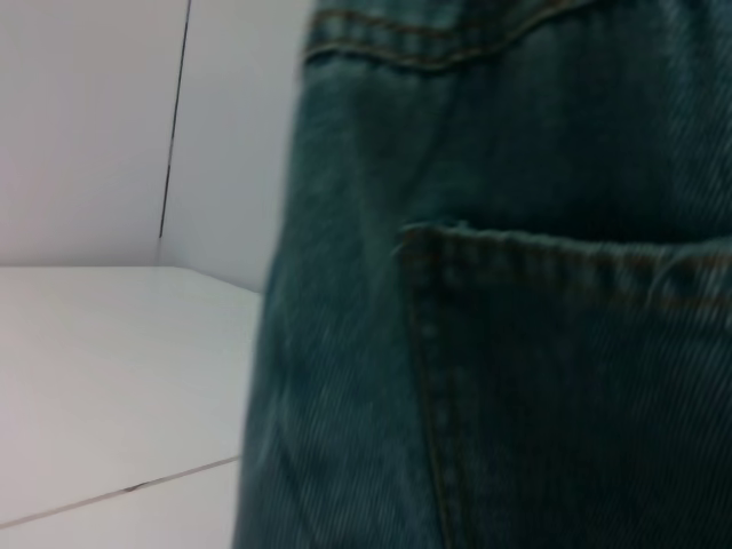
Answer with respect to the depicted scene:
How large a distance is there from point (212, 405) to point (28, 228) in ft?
1.771

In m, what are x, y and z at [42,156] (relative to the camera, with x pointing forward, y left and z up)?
(0.945, 0.424, 0.166)

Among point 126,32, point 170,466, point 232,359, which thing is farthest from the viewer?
point 126,32

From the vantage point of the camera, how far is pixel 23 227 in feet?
3.106

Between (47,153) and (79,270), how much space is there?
163mm

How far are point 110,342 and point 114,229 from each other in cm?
43.9

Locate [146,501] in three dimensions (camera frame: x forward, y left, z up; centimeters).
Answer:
(40.1, 12.1, -12.7)

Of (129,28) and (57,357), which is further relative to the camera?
(129,28)

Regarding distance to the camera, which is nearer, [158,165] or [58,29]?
[58,29]

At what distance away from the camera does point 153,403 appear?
54.6 centimetres

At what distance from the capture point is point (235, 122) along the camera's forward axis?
1063 mm

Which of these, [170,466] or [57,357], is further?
[57,357]

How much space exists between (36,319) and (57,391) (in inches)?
8.05

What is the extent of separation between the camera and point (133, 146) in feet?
3.487

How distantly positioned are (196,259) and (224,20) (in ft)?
1.215

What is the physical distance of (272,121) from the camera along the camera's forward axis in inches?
40.32

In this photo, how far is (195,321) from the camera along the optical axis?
80.3 cm

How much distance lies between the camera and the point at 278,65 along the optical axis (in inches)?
39.85

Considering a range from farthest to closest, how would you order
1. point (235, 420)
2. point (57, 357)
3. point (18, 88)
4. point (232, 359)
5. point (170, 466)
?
point (18, 88), point (232, 359), point (57, 357), point (235, 420), point (170, 466)

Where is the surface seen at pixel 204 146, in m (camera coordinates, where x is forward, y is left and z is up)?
(1.100, 0.243, 0.209)

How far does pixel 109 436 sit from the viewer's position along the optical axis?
18.71 inches

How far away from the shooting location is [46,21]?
2.963 ft

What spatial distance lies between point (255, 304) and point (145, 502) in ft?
1.817
